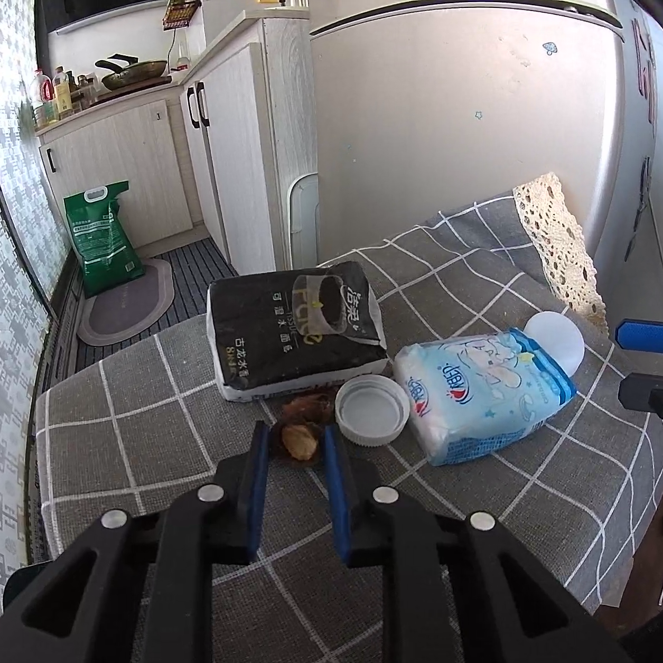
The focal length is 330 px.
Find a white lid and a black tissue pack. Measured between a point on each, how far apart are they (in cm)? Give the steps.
White lid: at (372, 412), depth ≈ 12.5 cm
Black tissue pack: at (294, 333), depth ≈ 13.5 cm
Gap across the image ≈ 4.4 cm
Depth gap = 13.5 - 12.5 = 1.0 cm
Total distance = √(gap across the image² + depth gap²) = √(4.4² + 1.0²) = 4.5 cm
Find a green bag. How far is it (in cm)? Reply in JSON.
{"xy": [104, 238], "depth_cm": 102.4}
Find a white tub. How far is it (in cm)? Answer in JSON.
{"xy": [558, 338], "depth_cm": 12.8}
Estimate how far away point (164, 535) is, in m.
0.060
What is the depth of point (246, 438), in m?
0.129
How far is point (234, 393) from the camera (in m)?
0.128
